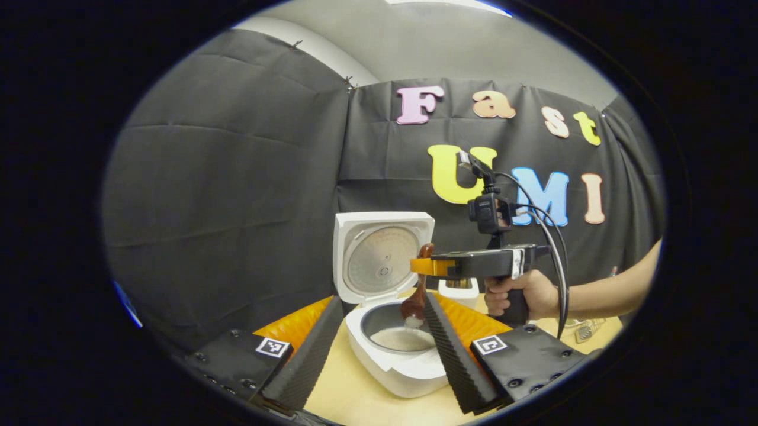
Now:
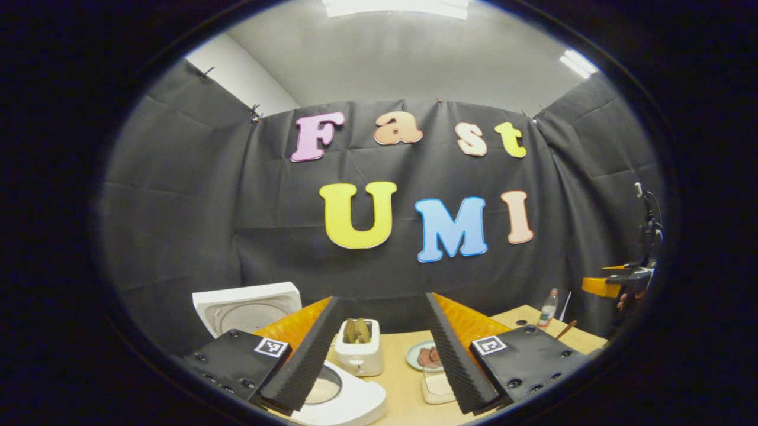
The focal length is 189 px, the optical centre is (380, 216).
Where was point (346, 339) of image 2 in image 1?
[449, 284]
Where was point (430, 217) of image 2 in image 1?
[524, 183]
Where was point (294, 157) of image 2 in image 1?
[399, 120]
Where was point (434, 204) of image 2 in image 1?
[528, 173]
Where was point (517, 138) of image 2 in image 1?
[592, 128]
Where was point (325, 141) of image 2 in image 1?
[429, 109]
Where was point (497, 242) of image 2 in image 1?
[575, 218]
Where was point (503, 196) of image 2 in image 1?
[583, 177]
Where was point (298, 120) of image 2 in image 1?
[399, 90]
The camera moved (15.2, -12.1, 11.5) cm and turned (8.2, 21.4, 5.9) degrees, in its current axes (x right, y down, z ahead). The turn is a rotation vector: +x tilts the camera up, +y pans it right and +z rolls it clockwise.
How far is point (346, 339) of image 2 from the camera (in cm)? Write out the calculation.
Same point in image 1: (449, 284)
Lens distortion: too large to triangulate
Depth by eye: about 48.0 cm
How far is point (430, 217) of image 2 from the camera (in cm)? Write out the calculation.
Same point in image 1: (524, 183)
Lens distortion: too large to triangulate
Depth by eye: about 84.9 cm
